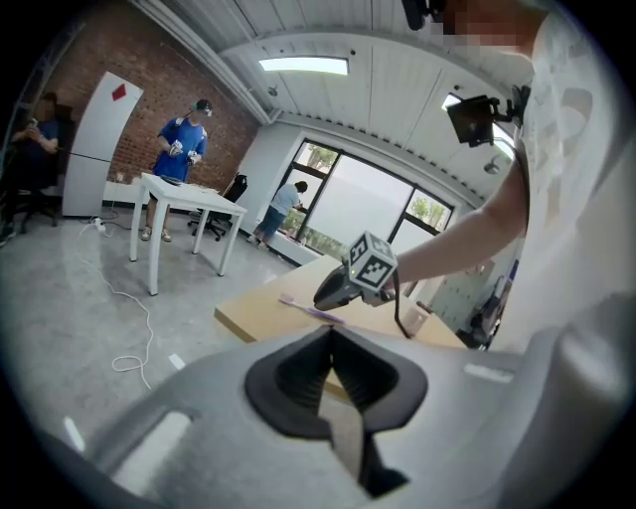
Question: camera to the surface at column 262, row 143 distance pls
I need it in m.
Answer: 2.71 metres.

Question: How far into the scene is the surface at column 259, row 148, counting from the camera in m?
Answer: 2.73 metres.

Question: Compute the depth of the surface at column 217, row 174 in camera coordinates. I need it in m.
Answer: 2.47 metres.

Question: what depth is the surface at column 285, row 158 at
I need it in m.
Answer: 2.67 metres.

Question: Depth to the surface at column 326, row 246, please. I need it in m.
Answer: 2.98 metres.

Question: I want to know how far the surface at column 296, row 241 is from the camera. I need it in m.
Answer: 2.98 metres.

